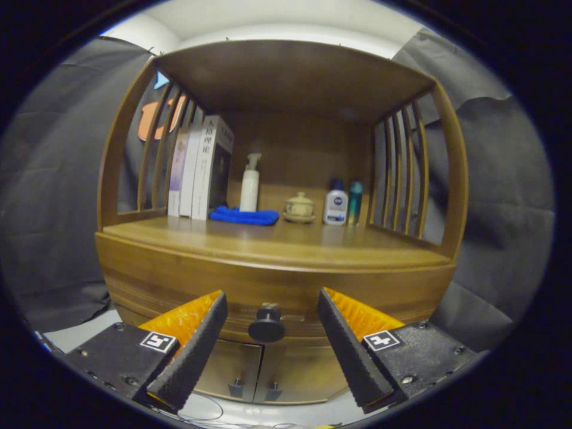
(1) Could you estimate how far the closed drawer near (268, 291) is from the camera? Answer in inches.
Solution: around 7.7 in
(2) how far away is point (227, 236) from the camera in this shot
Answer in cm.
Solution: around 28.6 cm
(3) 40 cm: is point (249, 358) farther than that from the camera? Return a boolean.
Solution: false
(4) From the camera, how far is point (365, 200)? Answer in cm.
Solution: around 58.0 cm
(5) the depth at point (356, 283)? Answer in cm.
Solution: around 19.9 cm
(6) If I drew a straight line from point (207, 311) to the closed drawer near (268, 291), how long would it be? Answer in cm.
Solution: around 9.8 cm
